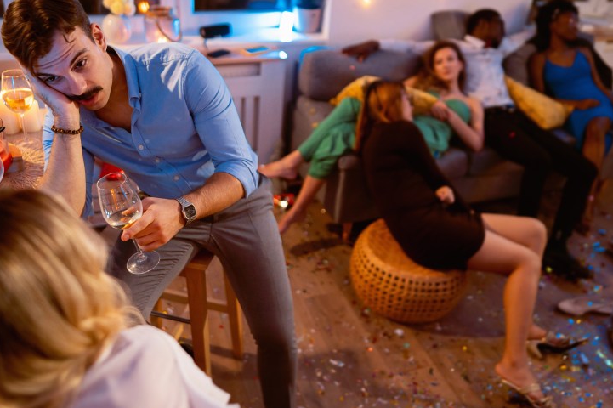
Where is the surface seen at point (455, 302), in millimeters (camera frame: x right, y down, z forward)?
(628, 415, 2098)

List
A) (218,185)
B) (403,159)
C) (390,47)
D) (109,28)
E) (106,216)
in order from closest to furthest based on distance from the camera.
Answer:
(106,216) → (218,185) → (403,159) → (109,28) → (390,47)

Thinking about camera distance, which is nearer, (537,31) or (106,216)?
(106,216)

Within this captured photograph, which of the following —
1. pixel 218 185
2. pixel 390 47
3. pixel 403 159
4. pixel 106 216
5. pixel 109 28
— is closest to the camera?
pixel 106 216

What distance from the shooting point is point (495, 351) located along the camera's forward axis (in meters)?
2.08

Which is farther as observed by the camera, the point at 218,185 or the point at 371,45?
the point at 371,45

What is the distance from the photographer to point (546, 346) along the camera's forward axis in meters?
2.09

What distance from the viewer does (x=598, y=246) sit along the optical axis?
2.77 metres

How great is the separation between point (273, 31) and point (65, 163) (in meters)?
2.23

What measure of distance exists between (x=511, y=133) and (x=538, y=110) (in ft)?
1.09

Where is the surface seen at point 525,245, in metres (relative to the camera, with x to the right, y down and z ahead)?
(0.91, 0.17, 2.08)

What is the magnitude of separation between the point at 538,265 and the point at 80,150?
1660 mm

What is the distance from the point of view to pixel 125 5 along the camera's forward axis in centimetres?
245

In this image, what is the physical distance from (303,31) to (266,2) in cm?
35

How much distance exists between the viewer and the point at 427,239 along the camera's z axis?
191 cm

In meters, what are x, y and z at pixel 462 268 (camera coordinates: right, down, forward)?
(0.61, 0.25, 1.96)

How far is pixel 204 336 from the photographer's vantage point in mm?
1565

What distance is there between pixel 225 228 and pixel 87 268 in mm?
767

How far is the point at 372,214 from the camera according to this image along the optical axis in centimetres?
259

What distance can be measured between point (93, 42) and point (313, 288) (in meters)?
1.50

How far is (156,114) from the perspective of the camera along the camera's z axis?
135cm

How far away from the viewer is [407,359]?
200cm

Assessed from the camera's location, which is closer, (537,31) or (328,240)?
(328,240)
